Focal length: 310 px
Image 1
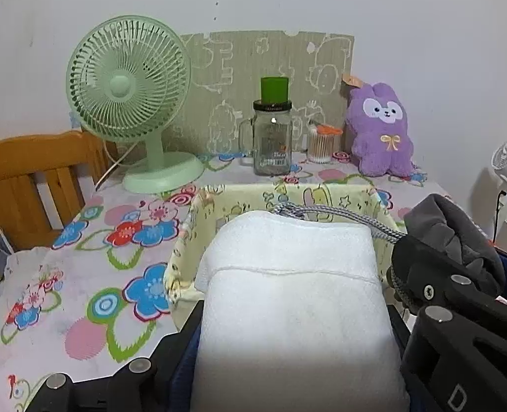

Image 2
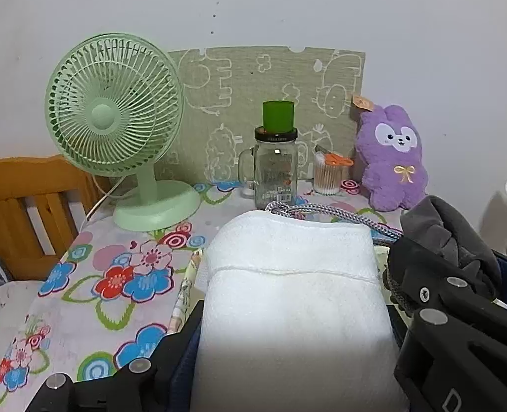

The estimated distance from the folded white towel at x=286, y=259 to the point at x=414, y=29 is 63.8 centimetres.
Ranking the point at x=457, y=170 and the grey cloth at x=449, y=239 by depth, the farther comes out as the point at x=457, y=170.
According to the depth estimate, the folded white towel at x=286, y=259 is 11.0 centimetres from the camera.
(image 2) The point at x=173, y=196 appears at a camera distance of 56.3 centimetres.
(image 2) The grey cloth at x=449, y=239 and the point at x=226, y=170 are 57.4 centimetres apart.
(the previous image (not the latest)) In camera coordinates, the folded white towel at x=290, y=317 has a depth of 9.0 centimetres.
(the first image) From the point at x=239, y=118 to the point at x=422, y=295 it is 63.0 centimetres.
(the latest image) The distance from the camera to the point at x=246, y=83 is 57.0 centimetres.
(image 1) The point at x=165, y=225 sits 45.8 centimetres from the camera.
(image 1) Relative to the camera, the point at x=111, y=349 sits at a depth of 26.4 centimetres.
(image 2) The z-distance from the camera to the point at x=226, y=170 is 65.6 centimetres.
